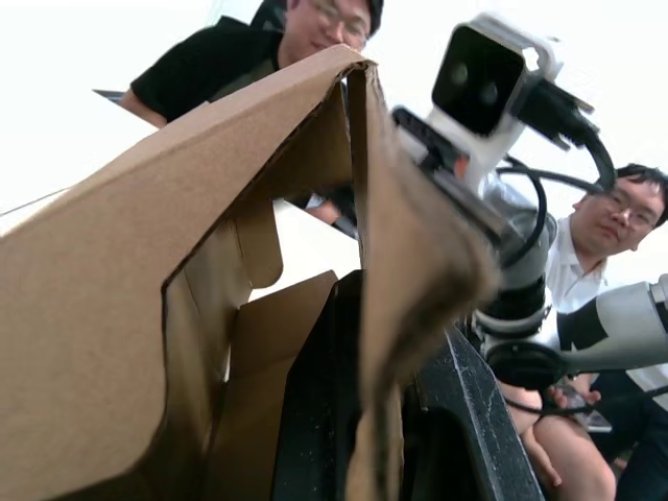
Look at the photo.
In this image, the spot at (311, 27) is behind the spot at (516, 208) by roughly fifty-nine centimetres.
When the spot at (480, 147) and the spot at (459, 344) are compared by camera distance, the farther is the spot at (480, 147).
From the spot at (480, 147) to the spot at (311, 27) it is seventy-nine centimetres.
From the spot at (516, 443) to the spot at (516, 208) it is twenty-five centimetres.
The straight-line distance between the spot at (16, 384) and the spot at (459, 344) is seven centimetres.
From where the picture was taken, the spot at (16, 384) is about six centimetres away.
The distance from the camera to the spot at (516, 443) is six centimetres.
